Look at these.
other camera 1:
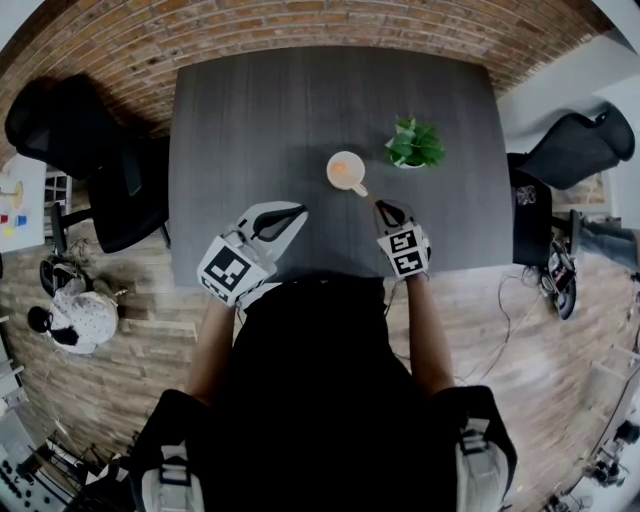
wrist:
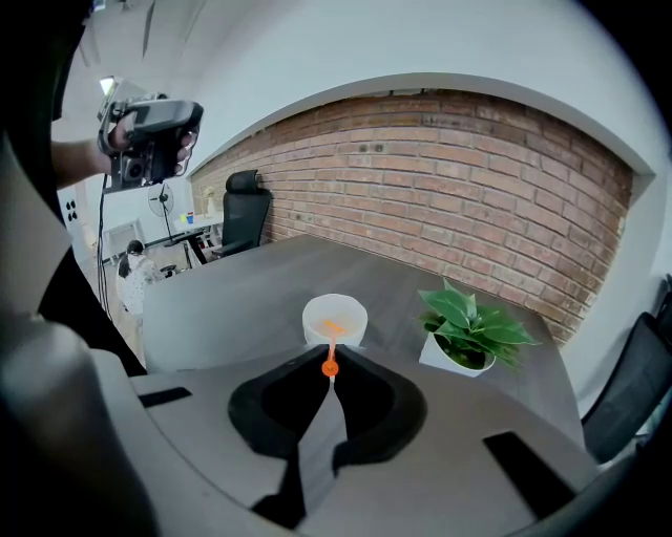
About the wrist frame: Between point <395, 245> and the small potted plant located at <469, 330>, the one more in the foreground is the small potted plant located at <469, 330>.
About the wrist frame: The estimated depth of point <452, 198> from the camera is 44.7 cm.
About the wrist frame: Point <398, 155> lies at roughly 49.4 cm from the camera.
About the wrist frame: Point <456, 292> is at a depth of 20.5 cm.
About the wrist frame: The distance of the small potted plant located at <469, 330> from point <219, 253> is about 90.0 cm.
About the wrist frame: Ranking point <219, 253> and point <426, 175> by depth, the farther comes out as point <219, 253>.
